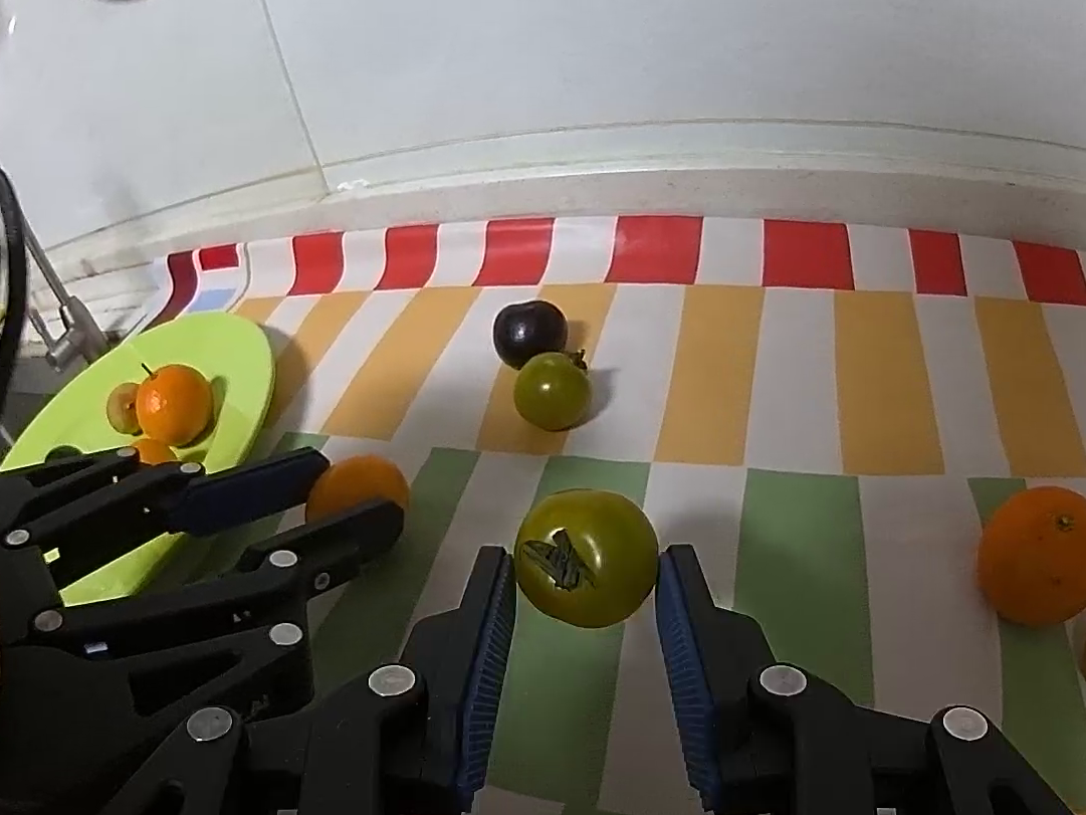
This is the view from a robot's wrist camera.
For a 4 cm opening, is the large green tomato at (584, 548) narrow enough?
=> Yes
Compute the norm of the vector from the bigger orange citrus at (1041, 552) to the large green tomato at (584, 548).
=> About 12.2 cm
